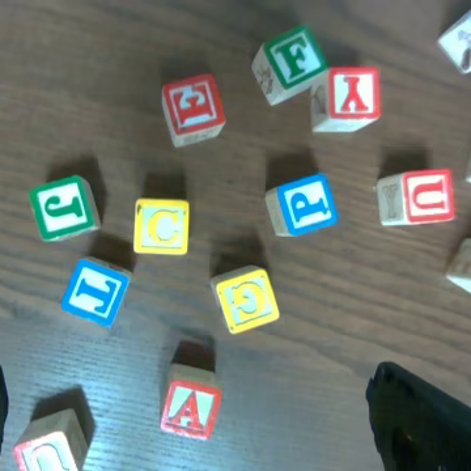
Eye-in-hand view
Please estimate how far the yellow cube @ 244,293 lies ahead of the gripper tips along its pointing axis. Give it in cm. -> 13.0
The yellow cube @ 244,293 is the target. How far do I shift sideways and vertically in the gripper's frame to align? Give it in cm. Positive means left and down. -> -3.4, 6.2
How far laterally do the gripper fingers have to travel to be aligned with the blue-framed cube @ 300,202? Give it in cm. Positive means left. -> -6.6
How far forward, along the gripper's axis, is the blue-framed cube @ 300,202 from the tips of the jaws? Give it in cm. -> 15.5
